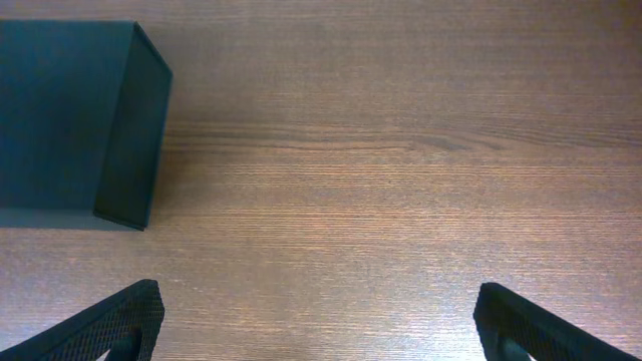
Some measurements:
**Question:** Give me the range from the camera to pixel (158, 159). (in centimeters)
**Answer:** ~35 cm

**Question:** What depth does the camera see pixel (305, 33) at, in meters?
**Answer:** ~0.40 m

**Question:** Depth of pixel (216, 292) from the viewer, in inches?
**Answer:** ~12 in

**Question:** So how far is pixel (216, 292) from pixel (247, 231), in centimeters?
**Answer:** ~6 cm

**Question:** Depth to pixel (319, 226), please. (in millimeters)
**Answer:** ~327 mm

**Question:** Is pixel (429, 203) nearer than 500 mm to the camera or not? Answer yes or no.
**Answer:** yes

